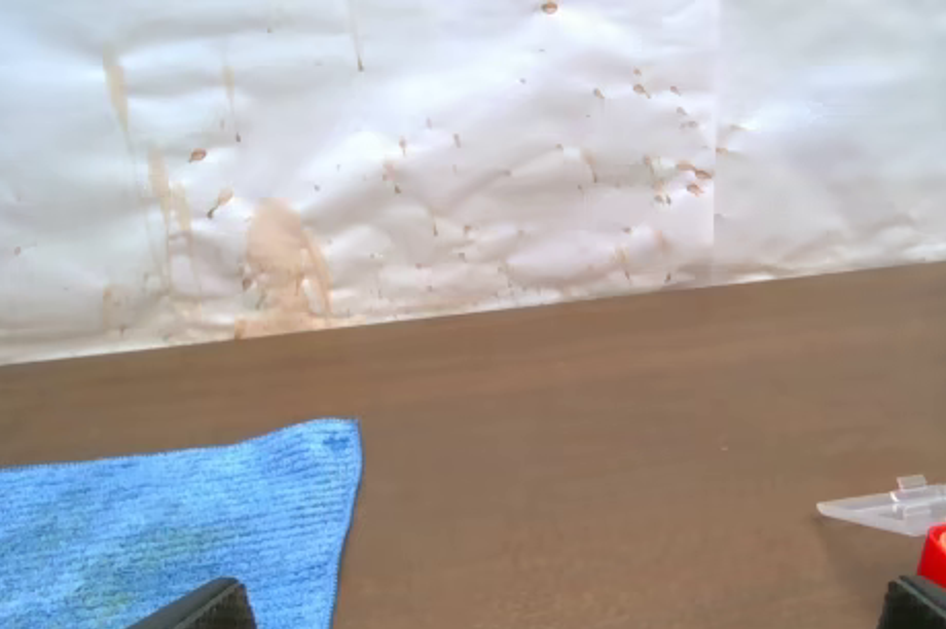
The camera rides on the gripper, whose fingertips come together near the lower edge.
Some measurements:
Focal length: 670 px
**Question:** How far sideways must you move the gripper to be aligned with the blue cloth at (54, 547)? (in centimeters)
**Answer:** left 28.6

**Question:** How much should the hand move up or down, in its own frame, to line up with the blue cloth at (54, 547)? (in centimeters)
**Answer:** down 17.4

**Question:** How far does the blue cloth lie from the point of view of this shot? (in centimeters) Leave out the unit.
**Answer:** 36.3

